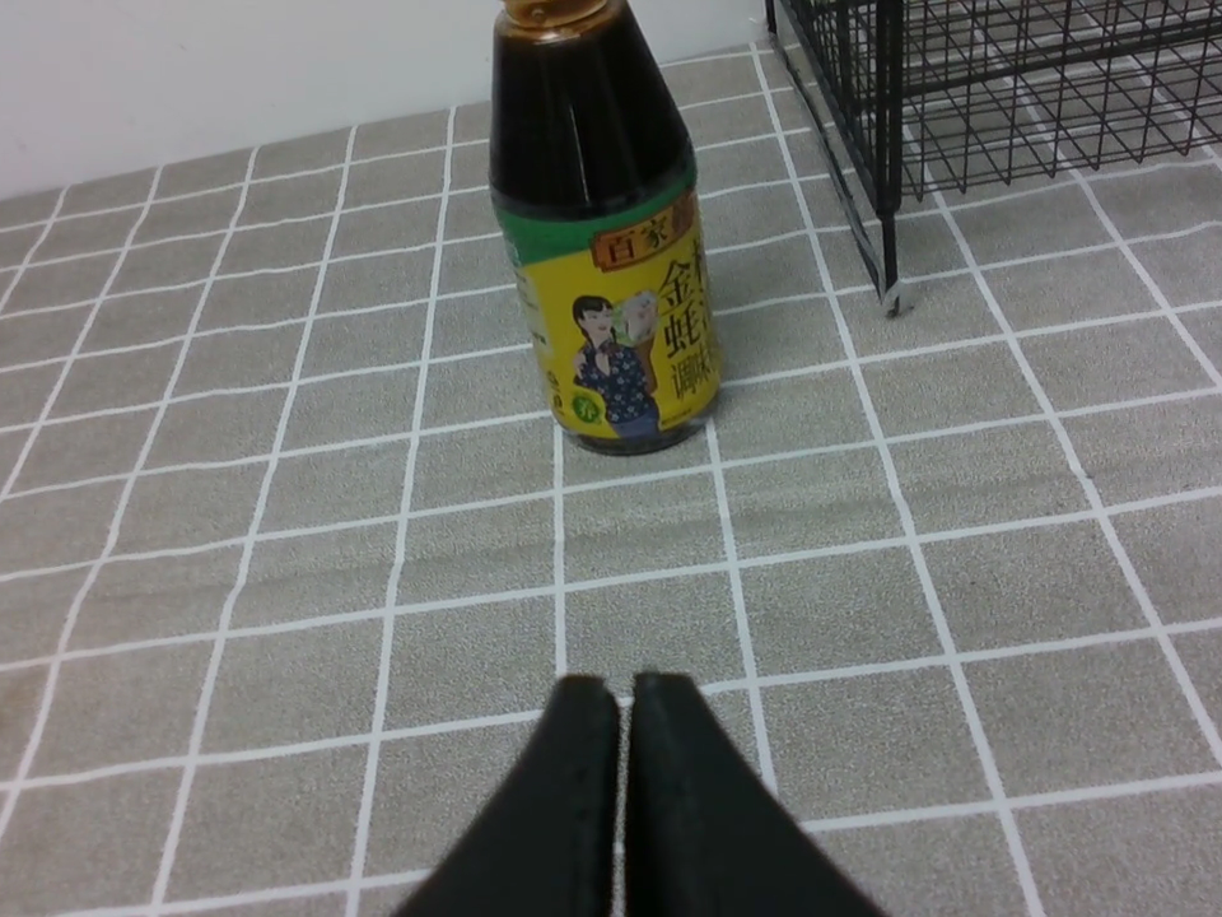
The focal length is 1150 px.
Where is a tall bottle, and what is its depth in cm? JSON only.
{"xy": [595, 199], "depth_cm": 28.9}
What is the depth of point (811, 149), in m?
0.468
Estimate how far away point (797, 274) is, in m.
0.405
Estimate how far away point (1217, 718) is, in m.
0.253
